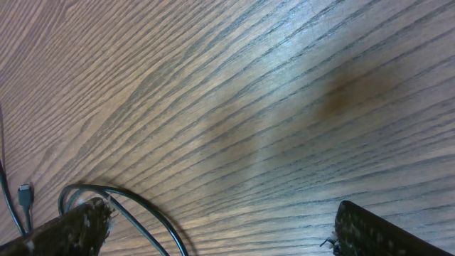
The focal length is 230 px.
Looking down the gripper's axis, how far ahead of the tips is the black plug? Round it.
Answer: ~15 centimetres
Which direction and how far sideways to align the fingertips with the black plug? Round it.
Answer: Left by 24 centimetres
